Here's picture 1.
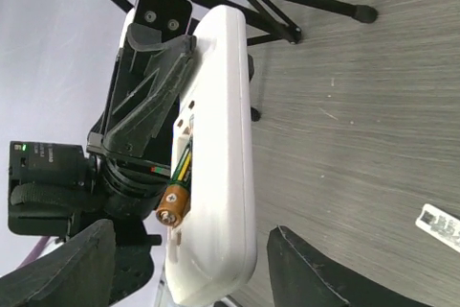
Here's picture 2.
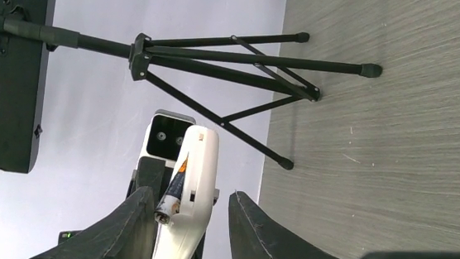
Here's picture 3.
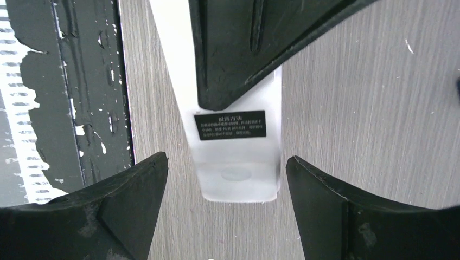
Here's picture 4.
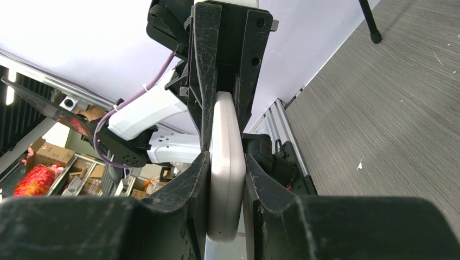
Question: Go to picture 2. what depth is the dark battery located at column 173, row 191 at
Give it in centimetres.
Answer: 15.3 cm from the camera.

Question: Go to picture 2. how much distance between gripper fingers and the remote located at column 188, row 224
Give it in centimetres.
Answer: That's about 1.0 cm.

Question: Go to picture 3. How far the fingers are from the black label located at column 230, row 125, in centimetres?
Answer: Approximately 3.3 cm.

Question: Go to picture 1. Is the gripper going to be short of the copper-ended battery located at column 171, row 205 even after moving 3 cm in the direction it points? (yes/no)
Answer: No

